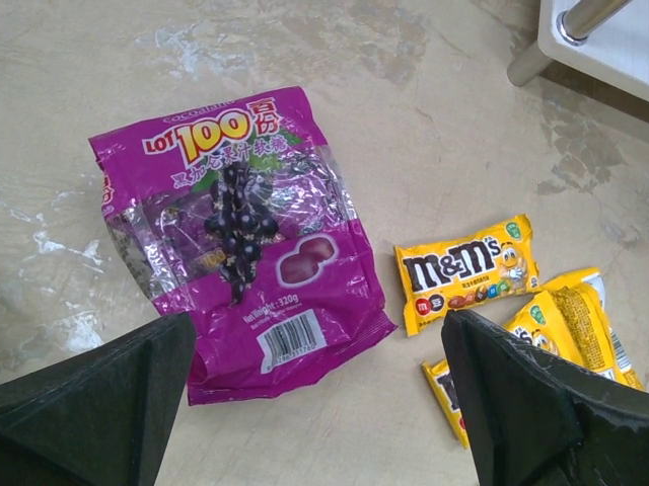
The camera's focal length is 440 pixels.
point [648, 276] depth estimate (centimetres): 39
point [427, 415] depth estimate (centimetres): 31
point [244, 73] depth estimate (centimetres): 33
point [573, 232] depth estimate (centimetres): 38
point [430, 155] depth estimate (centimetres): 35
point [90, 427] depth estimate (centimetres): 9
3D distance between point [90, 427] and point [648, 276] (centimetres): 46
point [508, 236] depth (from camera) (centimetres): 33
